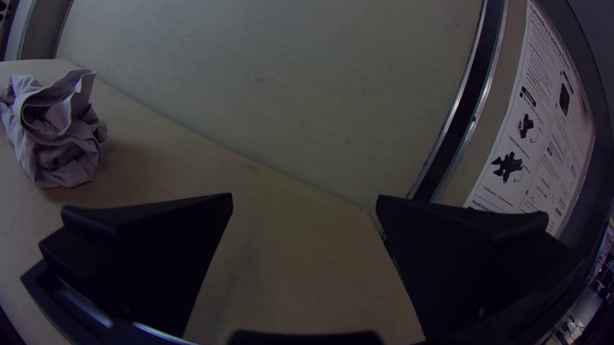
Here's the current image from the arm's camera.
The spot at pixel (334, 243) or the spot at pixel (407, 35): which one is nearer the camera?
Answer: The spot at pixel (334, 243)
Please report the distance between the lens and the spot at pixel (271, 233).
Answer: 33 centimeters
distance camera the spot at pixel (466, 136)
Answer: 54 centimeters
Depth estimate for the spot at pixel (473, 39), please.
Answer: 46 centimeters
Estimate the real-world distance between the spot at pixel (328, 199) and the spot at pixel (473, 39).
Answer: 63 centimeters
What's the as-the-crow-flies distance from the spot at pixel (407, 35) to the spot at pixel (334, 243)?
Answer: 52 centimeters
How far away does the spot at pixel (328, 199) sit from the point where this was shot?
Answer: 55 centimeters
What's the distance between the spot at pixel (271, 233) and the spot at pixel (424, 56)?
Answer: 55 centimeters
